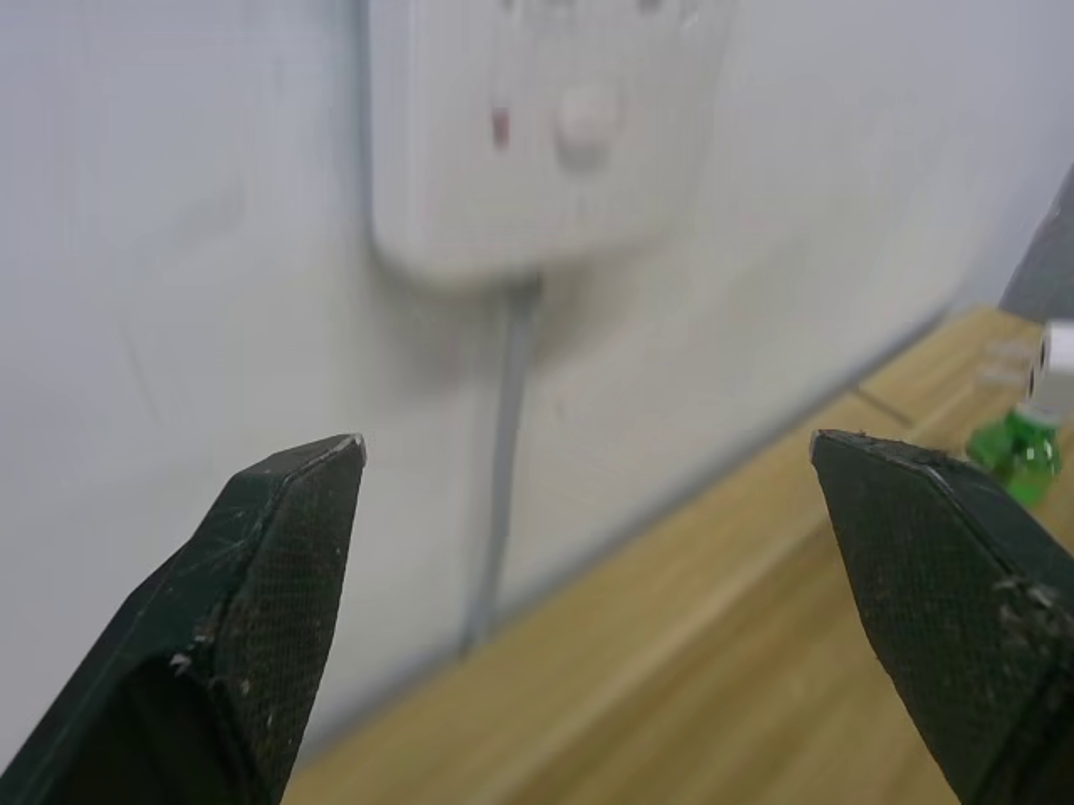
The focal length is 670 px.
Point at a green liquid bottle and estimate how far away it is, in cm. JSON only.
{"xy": [1016, 445], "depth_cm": 34.9}
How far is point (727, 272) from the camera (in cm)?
29.0
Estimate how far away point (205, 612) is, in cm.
6.0
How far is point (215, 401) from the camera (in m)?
0.157
